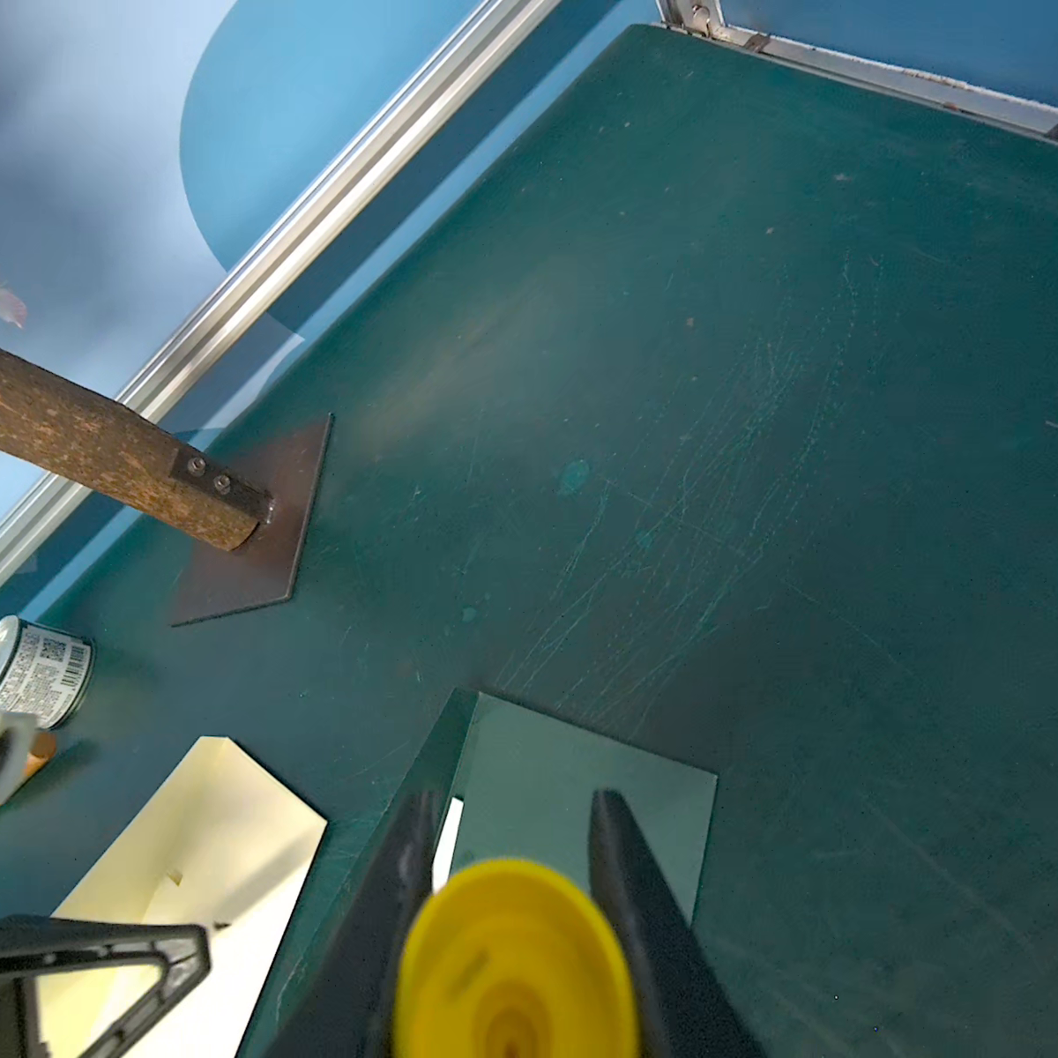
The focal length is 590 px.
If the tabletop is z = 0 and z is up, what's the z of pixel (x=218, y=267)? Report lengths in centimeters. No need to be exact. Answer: 9 cm
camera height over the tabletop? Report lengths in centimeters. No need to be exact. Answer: 25 cm
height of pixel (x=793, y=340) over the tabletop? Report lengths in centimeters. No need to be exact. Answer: 0 cm
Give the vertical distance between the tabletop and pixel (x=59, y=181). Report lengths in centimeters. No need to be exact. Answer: 20 cm
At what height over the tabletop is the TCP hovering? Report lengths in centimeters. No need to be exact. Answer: 15 cm
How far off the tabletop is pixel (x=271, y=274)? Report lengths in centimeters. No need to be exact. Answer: 7 cm
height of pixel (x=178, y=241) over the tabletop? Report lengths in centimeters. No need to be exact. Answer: 13 cm
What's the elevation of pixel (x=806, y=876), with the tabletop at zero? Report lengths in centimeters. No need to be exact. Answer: 0 cm
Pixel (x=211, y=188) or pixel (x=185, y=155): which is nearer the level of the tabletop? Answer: Pixel (x=211, y=188)
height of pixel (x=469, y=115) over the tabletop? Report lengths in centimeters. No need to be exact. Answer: 4 cm
